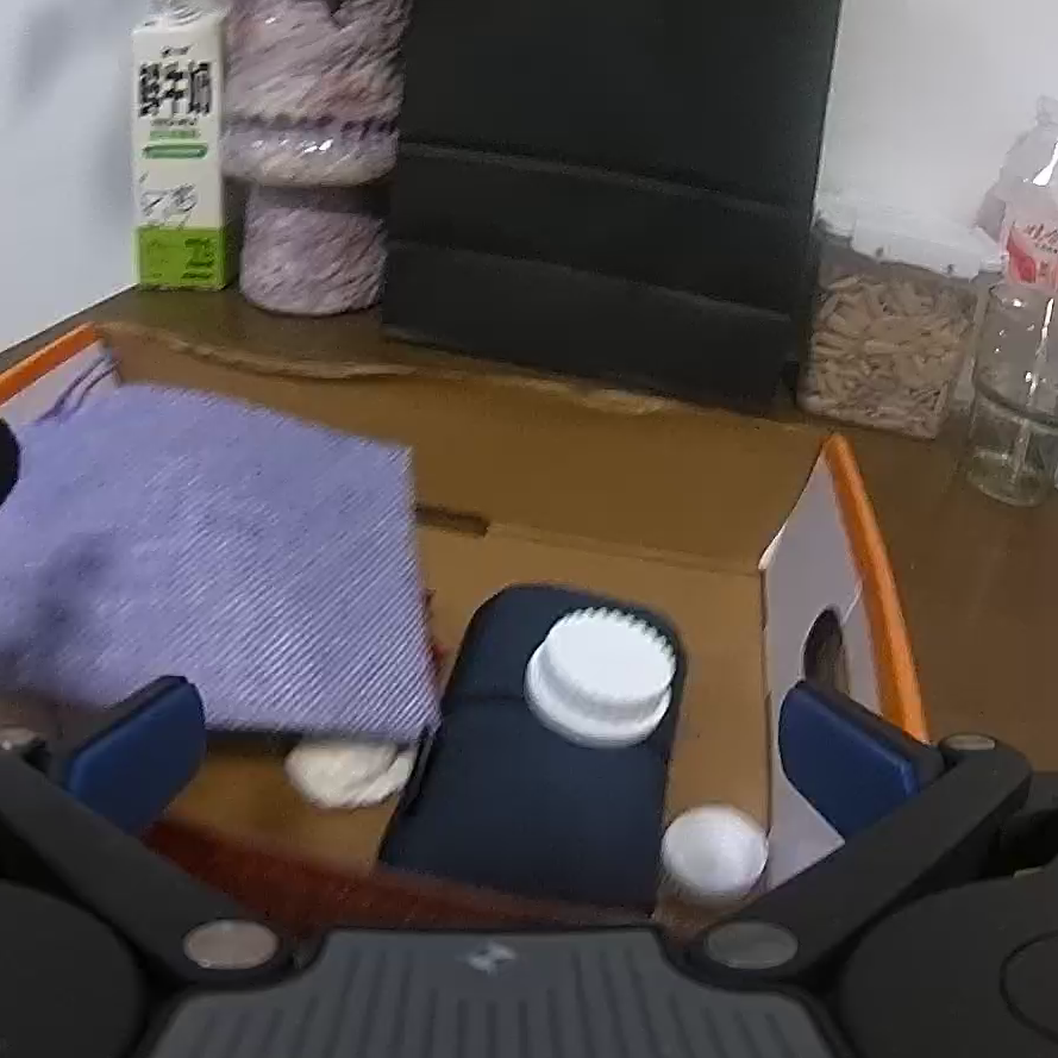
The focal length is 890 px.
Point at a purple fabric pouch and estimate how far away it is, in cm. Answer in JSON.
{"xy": [208, 556], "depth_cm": 22.6}
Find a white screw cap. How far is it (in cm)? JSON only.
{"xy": [602, 675], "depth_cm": 23.7}
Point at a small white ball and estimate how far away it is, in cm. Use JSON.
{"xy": [714, 849], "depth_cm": 22.4}
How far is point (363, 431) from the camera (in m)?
0.375
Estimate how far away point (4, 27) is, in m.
0.692
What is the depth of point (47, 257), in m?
0.798
